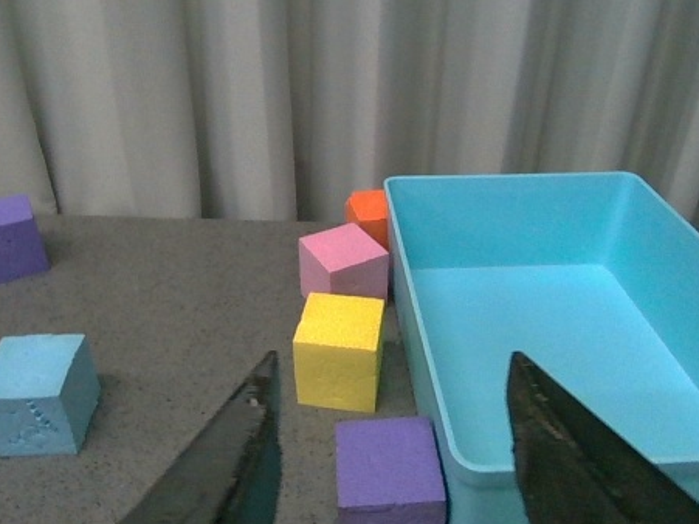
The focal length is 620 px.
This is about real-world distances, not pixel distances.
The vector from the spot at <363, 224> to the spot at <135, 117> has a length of 268 mm.
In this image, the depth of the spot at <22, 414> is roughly 403 mm.
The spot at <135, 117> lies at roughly 635 mm from the camera.
